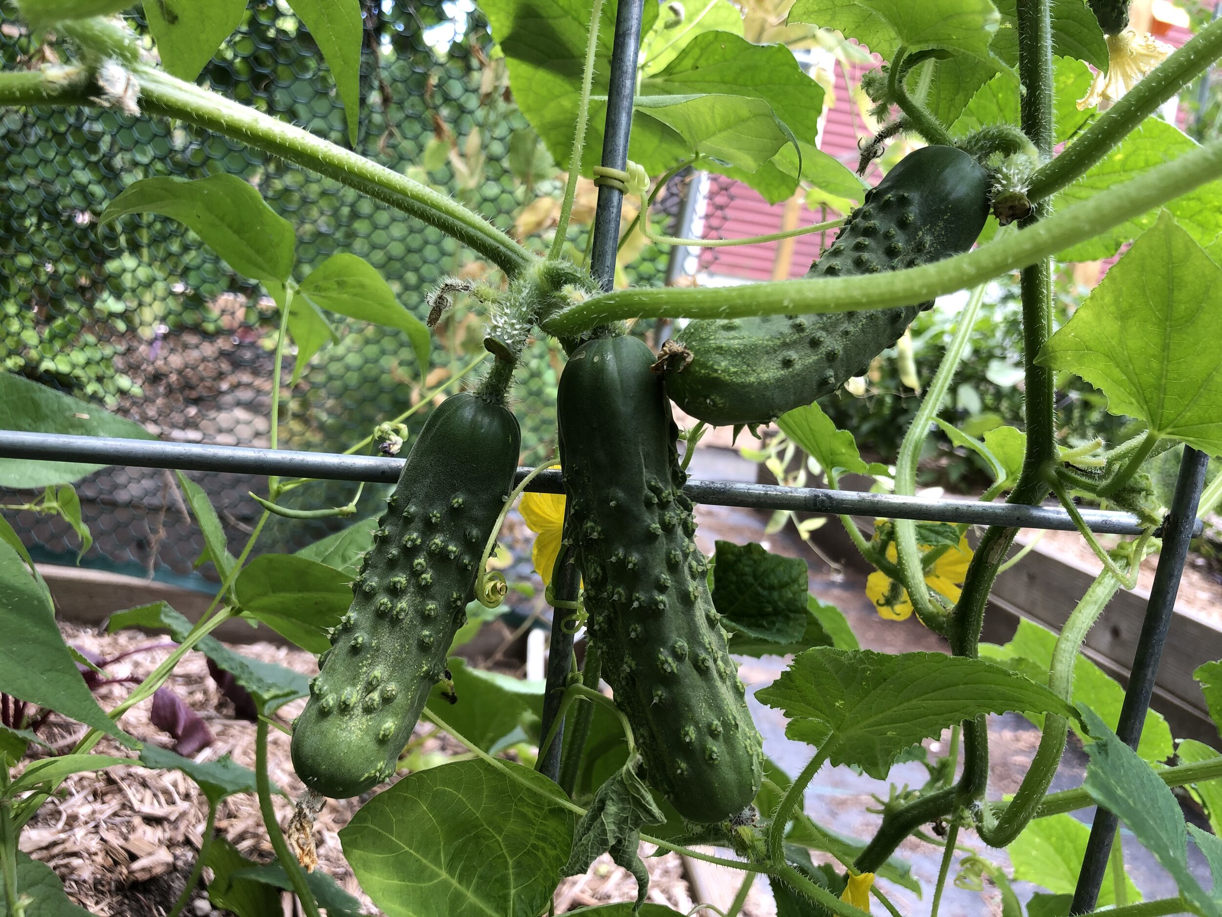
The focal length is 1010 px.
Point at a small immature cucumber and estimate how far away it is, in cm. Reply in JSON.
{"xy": [651, 582], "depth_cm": 20.3}
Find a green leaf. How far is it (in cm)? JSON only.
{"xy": [892, 701], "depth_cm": 23.7}
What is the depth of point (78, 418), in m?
0.325
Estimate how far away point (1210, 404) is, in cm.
23.0
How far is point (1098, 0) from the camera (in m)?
0.260
